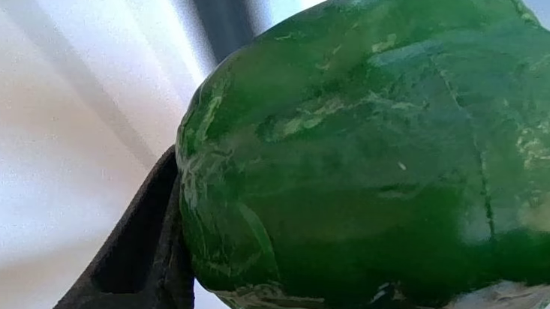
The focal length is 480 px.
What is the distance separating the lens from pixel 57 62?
0.275 metres

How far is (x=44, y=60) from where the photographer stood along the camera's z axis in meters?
0.272

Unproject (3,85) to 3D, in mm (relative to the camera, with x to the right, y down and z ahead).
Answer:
(-143, -36, 278)

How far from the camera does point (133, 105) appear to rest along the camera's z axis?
0.318 meters

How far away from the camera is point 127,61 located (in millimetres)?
288

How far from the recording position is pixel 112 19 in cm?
26.4

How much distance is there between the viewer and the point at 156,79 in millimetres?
306

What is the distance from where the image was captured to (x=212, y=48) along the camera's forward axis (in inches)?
11.66

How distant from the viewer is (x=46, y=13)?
0.818 ft

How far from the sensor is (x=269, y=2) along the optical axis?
10.39 inches
